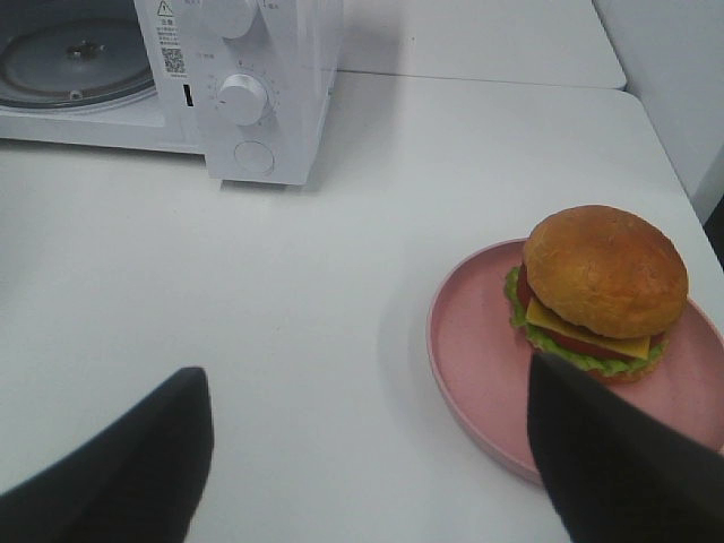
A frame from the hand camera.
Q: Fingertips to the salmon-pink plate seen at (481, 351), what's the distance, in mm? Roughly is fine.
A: 315mm
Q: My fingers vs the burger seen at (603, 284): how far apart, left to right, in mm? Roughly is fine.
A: 150mm right
